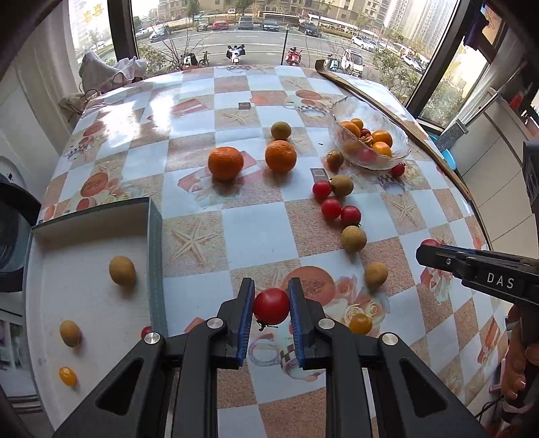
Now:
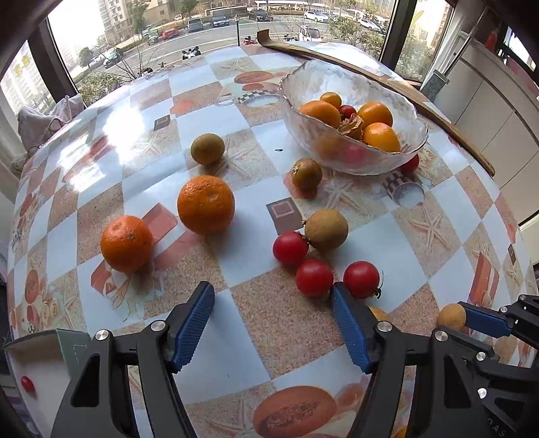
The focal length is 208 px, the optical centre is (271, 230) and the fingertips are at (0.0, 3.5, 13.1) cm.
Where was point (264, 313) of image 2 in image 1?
[301, 218]
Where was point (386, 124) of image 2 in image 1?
[387, 144]
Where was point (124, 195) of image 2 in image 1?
[216, 140]
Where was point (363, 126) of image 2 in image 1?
[372, 142]
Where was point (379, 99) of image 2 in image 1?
[387, 129]
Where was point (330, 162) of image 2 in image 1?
[350, 156]
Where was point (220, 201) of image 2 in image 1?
[292, 155]
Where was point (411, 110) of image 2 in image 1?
[405, 139]
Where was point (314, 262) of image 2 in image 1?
[333, 199]
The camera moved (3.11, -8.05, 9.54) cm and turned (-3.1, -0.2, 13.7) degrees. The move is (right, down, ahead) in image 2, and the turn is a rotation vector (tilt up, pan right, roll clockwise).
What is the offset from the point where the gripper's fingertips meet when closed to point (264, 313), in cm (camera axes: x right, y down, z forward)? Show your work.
In image 1: (301, 218)
Lens distortion: small
Without the rotation = (301, 218) rotated by (3.1, 0.2, -13.7) degrees = (297, 200)
Shift in y = 200 − 313 = -113 px
Pixels from centre = 200 − 230 = -30 px
Depth = (focal length × move down − pixels from centre × move ahead) ÷ shift = (208 × (-8.05) − (-30) × 9.54) ÷ (-113) = (-1674.4 − (-286.2)) ÷ (-113) = -1388.2 ÷ (-113) = 12.3 cm
Right of the camera ≈ -0.5 cm
Down from the camera ≈ 5.2 cm
Offset = (right, down, depth) − fingertips = (-0.5, 5.2, 12.3) − (0.0, 3.5, 13.1) = (-0.5, 1.7, -0.8) cm
Between the fingers? maybe
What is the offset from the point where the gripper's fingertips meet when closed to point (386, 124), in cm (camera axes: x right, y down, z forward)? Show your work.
In image 1: (387, 144)
Lens distortion: too large to triangulate
Estimated depth ≈ 15.0 cm
Right of the camera ≈ 10.4 cm
Down from the camera ≈ -9.6 cm
Offset = (right, down, depth) − fingertips = (10.4, -9.6, 15.0) − (0.0, 3.5, 13.1) = (10.4, -13.1, 1.9) cm
Between the fingers? no
